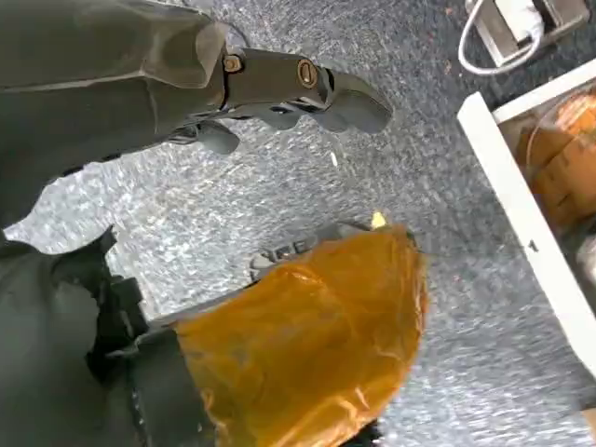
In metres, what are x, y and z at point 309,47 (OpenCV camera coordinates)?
(0.019, -0.299, 0.677)

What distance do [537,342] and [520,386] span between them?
0.081m

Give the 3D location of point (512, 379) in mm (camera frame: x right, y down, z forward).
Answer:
(343, 250, 640)

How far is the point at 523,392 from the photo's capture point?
2.092 feet

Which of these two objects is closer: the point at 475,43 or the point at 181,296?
the point at 475,43

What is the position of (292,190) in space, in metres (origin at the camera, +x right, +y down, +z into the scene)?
(-0.010, -0.059, 0.718)

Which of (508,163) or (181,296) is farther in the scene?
(181,296)

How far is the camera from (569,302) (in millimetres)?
492

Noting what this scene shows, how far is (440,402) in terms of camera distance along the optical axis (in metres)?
0.681

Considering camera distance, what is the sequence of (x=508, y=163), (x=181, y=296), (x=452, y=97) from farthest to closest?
(x=181, y=296) → (x=452, y=97) → (x=508, y=163)

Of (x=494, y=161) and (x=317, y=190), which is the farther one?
(x=317, y=190)

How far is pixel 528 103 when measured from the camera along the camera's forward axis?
48.0cm

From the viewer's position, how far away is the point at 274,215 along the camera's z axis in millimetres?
736

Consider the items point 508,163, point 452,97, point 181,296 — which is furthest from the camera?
point 181,296

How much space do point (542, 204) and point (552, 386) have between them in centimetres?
29.1

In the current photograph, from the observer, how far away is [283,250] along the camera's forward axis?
722 millimetres

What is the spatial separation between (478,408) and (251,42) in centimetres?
74.0

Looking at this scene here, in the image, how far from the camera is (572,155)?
0.552 m

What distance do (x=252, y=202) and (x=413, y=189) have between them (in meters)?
0.288

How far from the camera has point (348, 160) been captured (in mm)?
677

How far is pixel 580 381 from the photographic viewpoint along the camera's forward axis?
61.1cm

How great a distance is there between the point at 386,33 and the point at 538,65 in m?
0.226

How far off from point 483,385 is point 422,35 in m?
0.566
